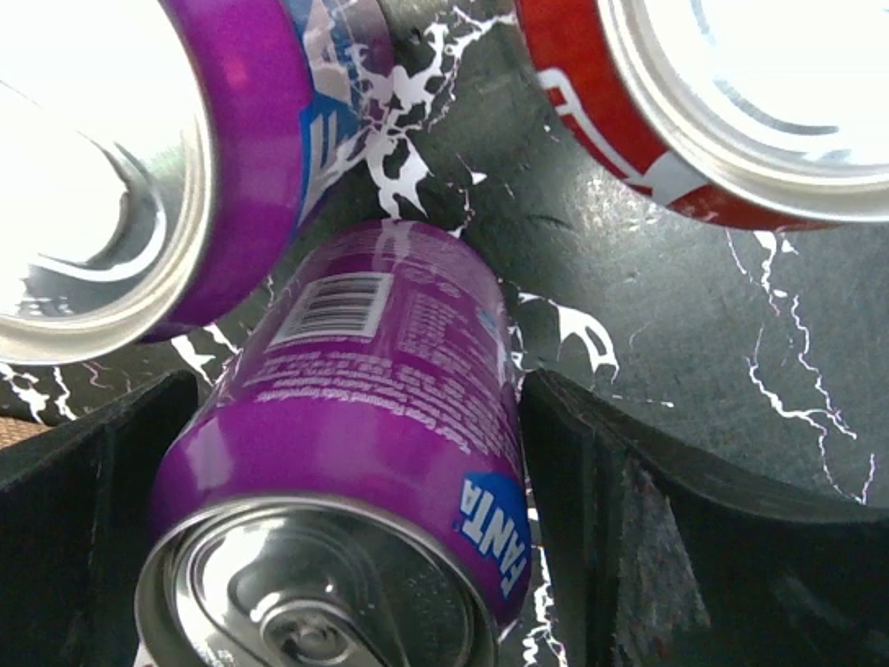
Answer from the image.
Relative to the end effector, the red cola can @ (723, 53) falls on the right.
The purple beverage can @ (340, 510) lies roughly 0.07 m from the fingertips.
